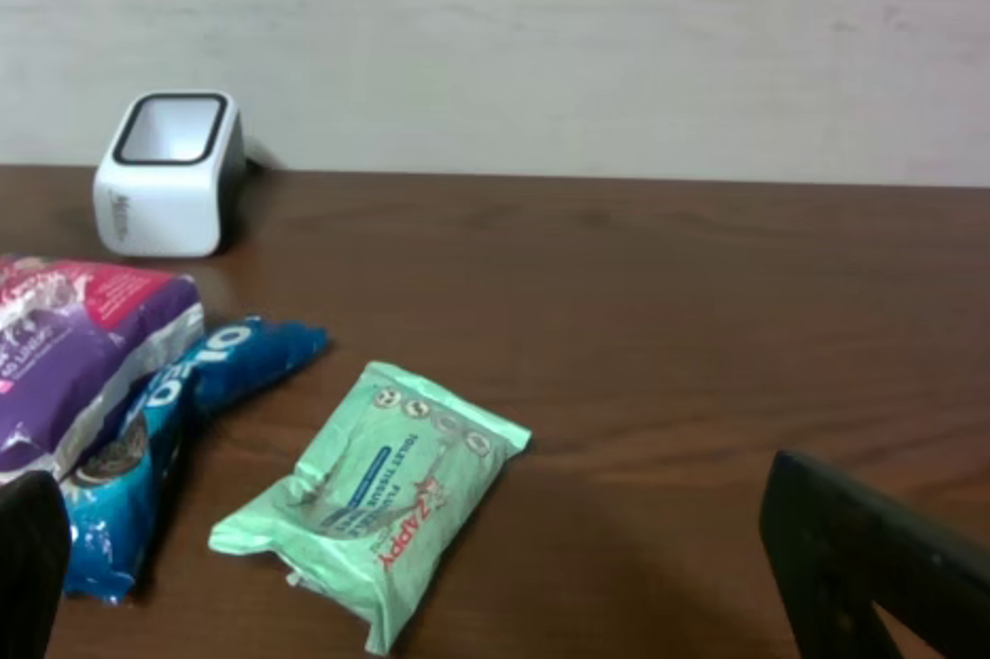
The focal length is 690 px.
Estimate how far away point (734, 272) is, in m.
0.463
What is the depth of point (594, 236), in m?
0.510
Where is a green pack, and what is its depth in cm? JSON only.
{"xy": [361, 518], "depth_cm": 25.6}
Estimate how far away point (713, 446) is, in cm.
33.0
